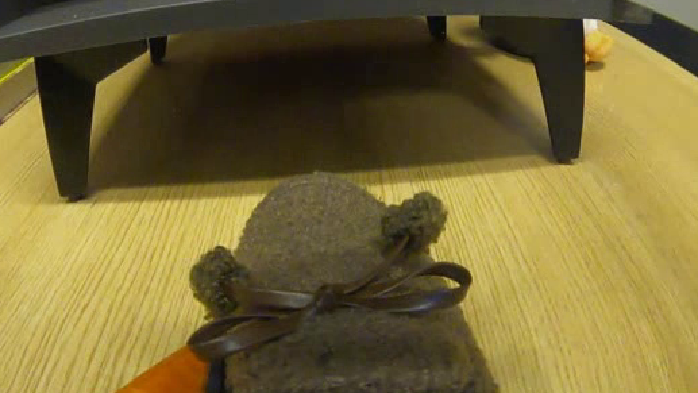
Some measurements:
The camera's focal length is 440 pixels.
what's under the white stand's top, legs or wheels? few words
Legs, but the stand is black.
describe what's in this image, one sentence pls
A fuzzy grey-brown item with a dark ribbon bow and two pom-poms sits on a light wood-grain surface in front of a low black stand, with an orange piece at the bottom left.
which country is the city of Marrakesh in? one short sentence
Marrakesh is in Morocco.
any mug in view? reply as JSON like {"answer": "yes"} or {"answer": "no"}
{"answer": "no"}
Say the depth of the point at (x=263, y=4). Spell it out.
six inches
